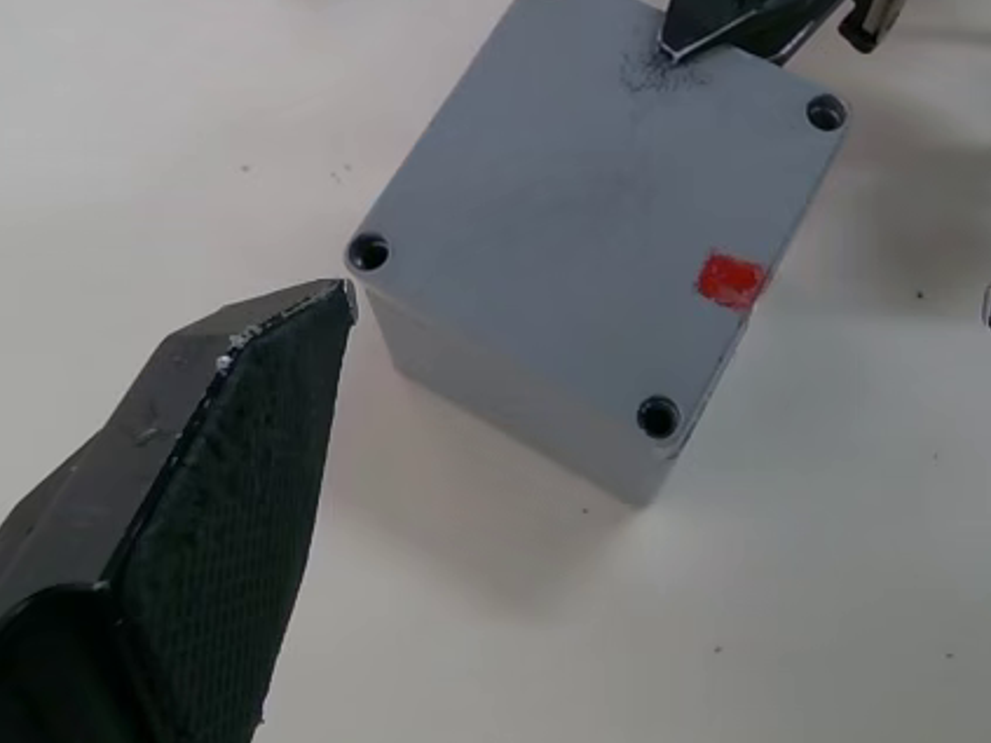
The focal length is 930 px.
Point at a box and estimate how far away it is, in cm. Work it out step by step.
Pixel: (584, 291)
Edge pixels: (425, 129), (753, 311)
Apparent size = sqrt((753 - 425)^2 + (311 - 129)^2) = 375 px
Actual size: about 7.1 cm
Depth = focal length * actual size / apparent size = 930 * 7.1 / 375 = 17.6 cm
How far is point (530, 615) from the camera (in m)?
0.191
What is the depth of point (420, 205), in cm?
17.3
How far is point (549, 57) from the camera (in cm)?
18.5
